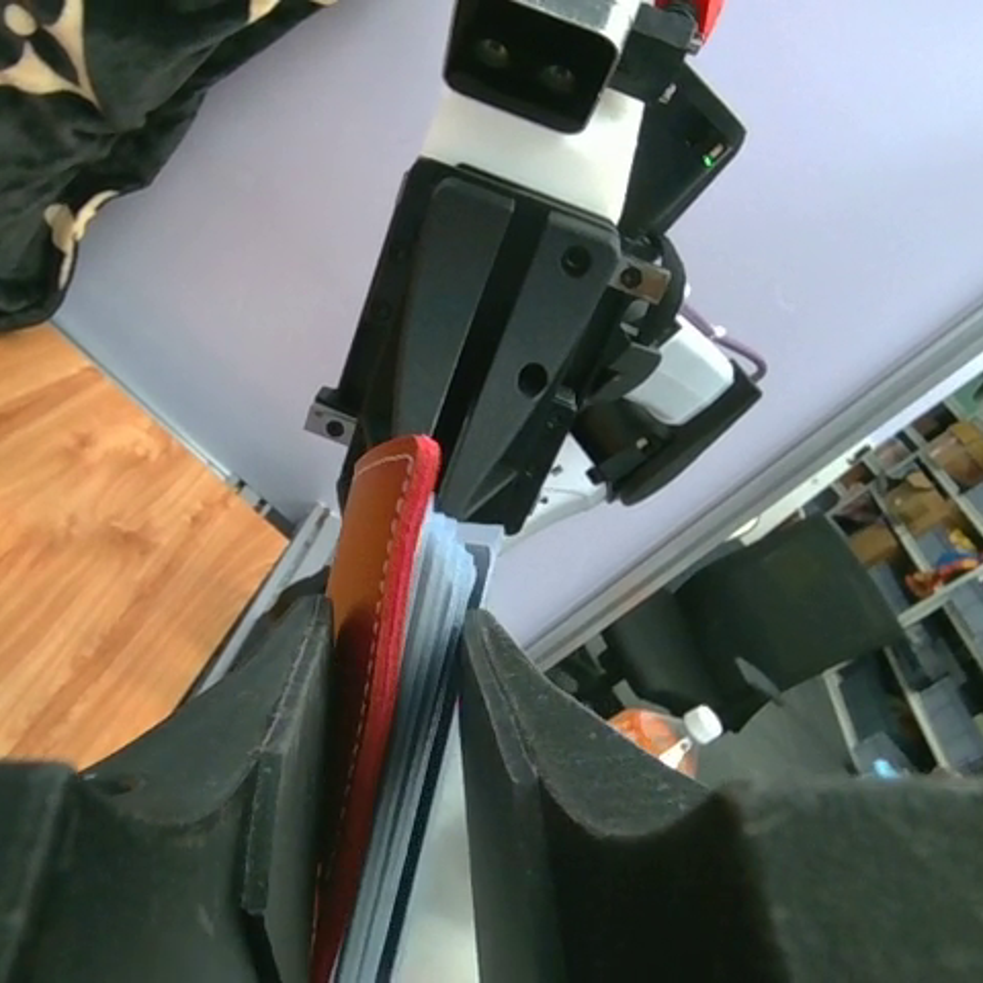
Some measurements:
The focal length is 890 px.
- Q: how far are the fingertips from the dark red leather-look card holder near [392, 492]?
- 0.9 inches.
